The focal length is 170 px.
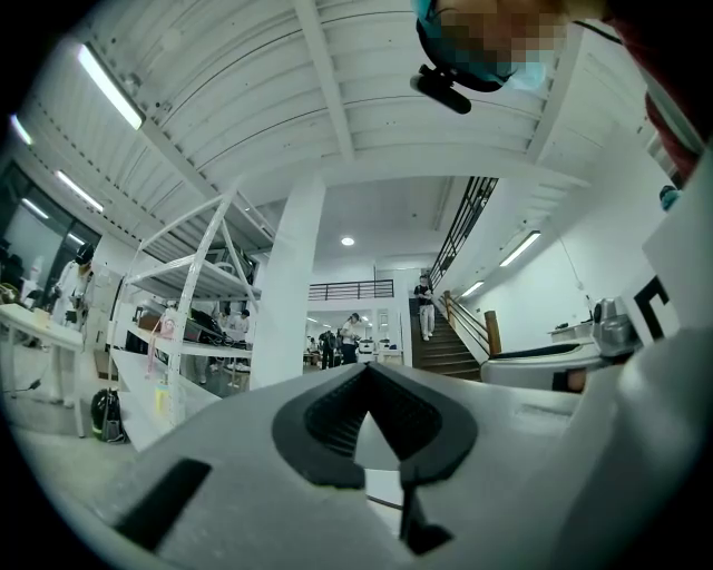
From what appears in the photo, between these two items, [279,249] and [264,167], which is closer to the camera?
[279,249]

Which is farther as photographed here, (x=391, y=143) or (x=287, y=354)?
(x=391, y=143)

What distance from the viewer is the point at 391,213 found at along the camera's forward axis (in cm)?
587.1

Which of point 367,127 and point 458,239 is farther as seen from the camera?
point 458,239

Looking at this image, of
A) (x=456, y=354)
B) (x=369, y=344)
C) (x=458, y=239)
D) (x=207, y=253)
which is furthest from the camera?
(x=369, y=344)

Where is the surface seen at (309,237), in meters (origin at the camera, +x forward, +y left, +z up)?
(1.265, 0.388, 0.350)

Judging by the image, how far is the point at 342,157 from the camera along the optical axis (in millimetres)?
1503

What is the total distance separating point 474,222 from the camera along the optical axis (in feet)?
9.49

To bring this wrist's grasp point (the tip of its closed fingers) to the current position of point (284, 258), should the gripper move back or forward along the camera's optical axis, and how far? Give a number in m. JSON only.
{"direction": "forward", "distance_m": 0.961}

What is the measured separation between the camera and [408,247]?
22.107 feet

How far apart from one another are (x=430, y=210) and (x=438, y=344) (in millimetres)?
4785

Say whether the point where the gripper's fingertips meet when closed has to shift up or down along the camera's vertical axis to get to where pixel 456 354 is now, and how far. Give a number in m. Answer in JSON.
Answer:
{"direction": "down", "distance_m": 1.330}

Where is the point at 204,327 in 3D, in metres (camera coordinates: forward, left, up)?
(0.917, 1.081, -0.320)

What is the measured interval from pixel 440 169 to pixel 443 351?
3.12m

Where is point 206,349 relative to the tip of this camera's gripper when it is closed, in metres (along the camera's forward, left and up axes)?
(0.518, 0.752, -0.274)

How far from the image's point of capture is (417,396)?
6.5cm

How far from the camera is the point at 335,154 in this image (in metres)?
1.52

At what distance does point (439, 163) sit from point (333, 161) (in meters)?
1.05

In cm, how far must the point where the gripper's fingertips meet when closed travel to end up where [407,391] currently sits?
4.2

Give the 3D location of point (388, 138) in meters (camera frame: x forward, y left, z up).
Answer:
(1.335, -0.285, 1.400)

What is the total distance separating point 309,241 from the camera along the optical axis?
1261 mm

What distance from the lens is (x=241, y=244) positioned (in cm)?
127.3

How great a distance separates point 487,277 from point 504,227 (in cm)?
253.1

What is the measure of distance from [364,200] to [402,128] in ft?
14.14

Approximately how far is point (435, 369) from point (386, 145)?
3241 millimetres

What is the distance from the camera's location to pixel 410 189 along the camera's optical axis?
16.119 feet

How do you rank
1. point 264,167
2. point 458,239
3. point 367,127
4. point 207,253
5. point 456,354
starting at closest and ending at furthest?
1. point 207,253
2. point 367,127
3. point 264,167
4. point 456,354
5. point 458,239
